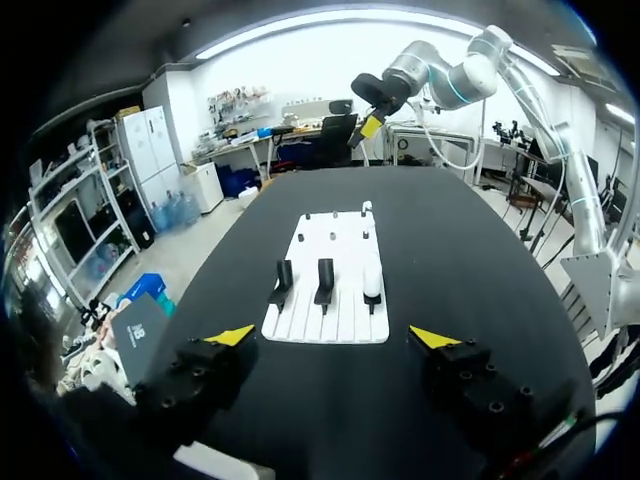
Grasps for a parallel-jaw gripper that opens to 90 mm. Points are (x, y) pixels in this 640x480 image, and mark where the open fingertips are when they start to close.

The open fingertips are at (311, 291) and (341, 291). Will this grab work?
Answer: Yes

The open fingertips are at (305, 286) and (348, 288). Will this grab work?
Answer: Yes

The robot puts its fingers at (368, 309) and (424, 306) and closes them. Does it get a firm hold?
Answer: No

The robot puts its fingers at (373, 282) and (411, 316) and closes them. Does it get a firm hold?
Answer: No

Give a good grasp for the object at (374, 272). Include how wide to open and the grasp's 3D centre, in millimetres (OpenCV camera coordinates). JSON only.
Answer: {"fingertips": [[353, 291], [389, 290]], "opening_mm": 44, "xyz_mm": [45, 48, 255]}

